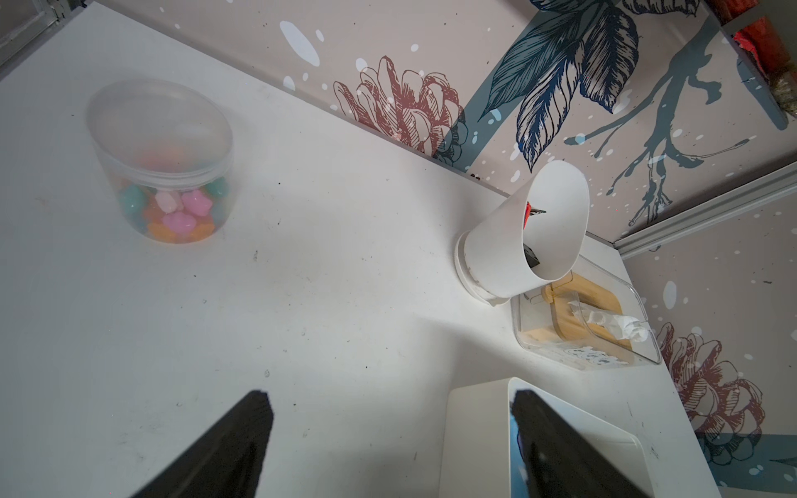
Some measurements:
How far does the TCP still need to travel forward to reach the level of the lid @ (162, 133)? Give it in cm. -> 15.2 centimetres
So is the lid @ (162, 133) left of the fingers, or right of them? -> left
